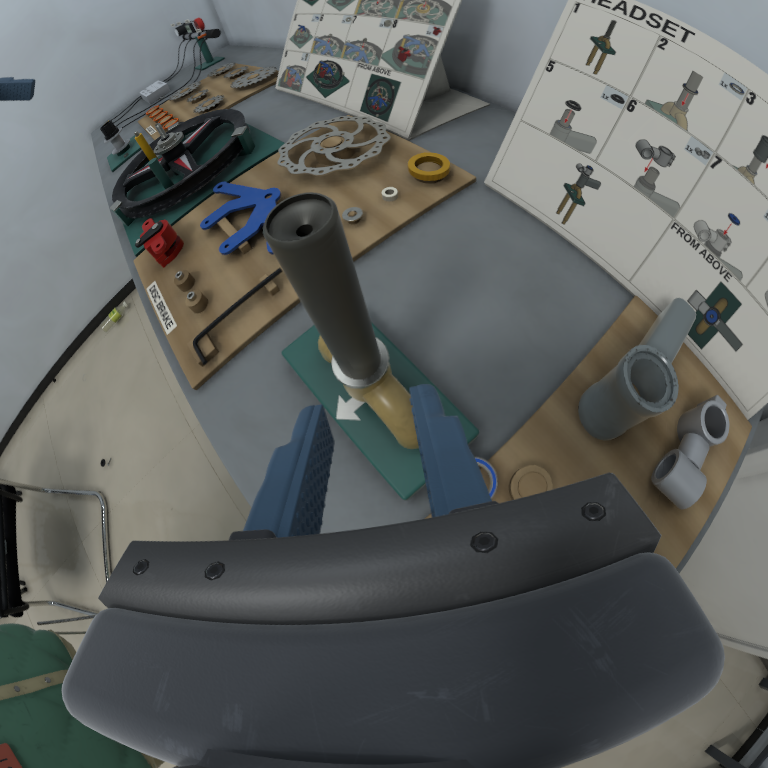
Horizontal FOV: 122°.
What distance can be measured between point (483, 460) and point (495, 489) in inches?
0.97

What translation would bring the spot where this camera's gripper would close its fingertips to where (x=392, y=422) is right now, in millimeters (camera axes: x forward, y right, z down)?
(94, 12, 13)

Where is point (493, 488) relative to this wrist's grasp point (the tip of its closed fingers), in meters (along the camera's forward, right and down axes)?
(0.109, 0.090, 0.067)

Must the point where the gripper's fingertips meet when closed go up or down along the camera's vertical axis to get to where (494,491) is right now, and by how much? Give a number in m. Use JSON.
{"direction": "down", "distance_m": 0.069}

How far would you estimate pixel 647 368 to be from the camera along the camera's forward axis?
218 mm

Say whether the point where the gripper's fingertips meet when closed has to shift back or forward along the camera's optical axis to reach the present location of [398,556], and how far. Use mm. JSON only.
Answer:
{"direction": "back", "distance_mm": 96}

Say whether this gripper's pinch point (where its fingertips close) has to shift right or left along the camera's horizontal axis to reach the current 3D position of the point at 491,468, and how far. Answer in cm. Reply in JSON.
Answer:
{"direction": "right", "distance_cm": 8.9}

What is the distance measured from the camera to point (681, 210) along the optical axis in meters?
0.238

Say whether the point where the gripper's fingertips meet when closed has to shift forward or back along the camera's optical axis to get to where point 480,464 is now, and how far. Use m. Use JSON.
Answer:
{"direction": "forward", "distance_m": 0.117}

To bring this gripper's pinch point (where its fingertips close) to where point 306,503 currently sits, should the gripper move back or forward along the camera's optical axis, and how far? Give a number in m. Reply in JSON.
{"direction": "back", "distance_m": 0.051}

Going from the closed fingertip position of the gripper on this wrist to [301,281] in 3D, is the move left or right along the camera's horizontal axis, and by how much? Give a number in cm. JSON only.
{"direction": "left", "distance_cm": 2.6}

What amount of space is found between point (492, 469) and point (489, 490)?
1.7 centimetres

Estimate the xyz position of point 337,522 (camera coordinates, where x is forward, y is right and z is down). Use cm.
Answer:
(28.0, -3.8, 11.4)

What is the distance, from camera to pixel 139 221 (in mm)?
454

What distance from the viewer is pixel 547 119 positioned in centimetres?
29.3

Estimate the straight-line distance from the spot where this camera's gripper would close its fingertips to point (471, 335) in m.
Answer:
0.200

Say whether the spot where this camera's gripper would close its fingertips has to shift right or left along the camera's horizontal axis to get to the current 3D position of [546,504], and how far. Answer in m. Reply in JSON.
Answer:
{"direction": "right", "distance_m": 0.035}

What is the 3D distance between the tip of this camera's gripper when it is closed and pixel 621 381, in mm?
174

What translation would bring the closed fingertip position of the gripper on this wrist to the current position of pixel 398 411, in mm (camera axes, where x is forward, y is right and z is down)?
(90, 15, 5)
